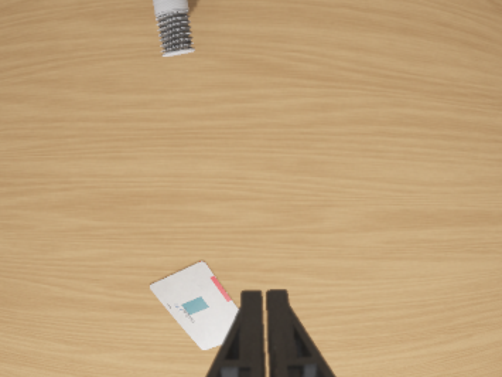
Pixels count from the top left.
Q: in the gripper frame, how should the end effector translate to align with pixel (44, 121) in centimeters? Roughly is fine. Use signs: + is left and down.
[+15, -3]
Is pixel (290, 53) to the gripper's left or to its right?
right
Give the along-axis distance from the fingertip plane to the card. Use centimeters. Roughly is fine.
16
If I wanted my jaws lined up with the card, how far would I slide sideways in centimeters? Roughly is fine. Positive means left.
+5
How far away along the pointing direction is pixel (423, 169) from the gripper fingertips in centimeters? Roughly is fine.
17
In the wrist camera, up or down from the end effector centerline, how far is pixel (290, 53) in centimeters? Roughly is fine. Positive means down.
-7
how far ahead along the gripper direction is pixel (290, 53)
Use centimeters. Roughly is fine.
16
